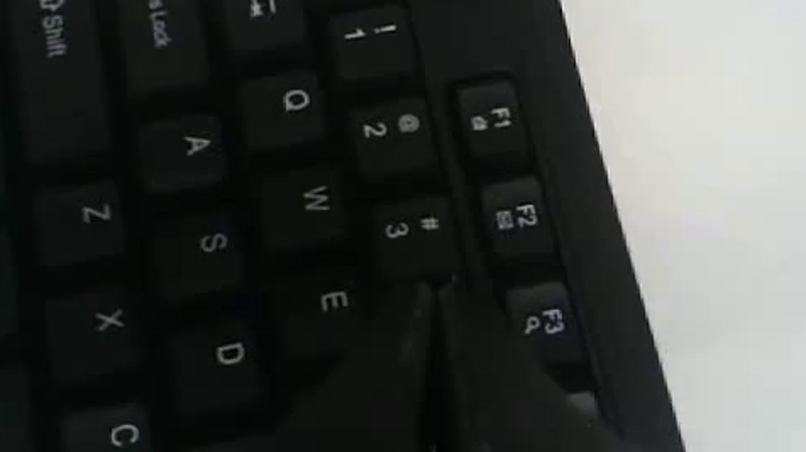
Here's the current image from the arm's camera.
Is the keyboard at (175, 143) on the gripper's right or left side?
left
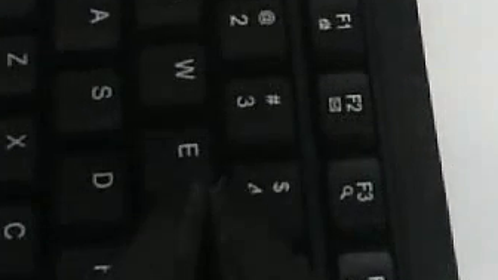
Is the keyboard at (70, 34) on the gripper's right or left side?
left
